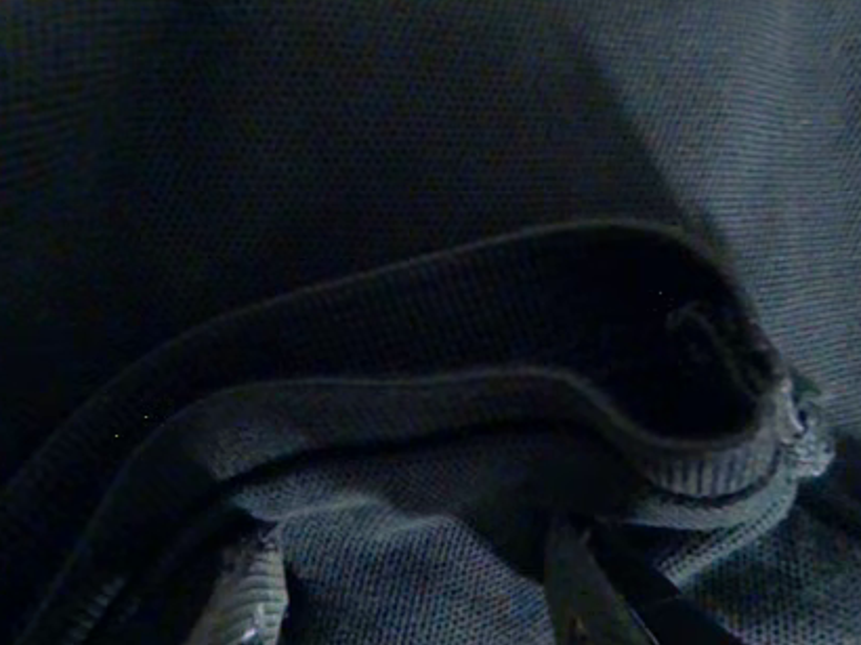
the black garment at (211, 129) separation from fingertips: 6.1 centimeters
